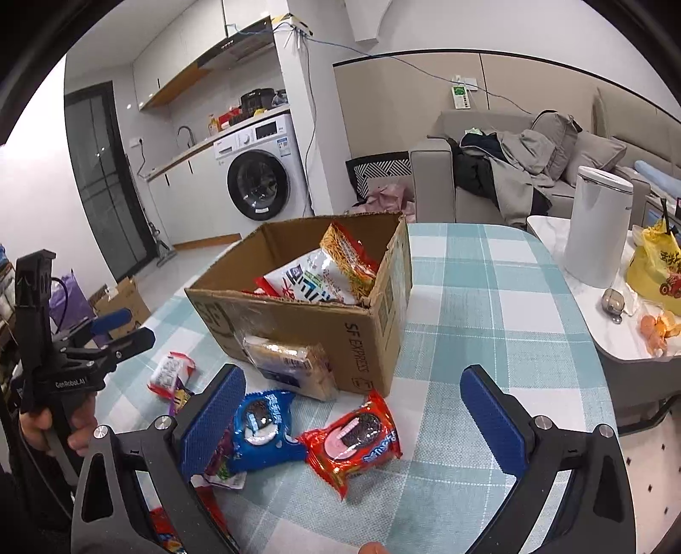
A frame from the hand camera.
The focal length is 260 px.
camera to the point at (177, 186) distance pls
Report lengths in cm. 177 centimeters
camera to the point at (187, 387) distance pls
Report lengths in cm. 25 centimeters
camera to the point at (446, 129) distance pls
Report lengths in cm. 144 centimeters
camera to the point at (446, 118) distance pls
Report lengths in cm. 141 centimeters
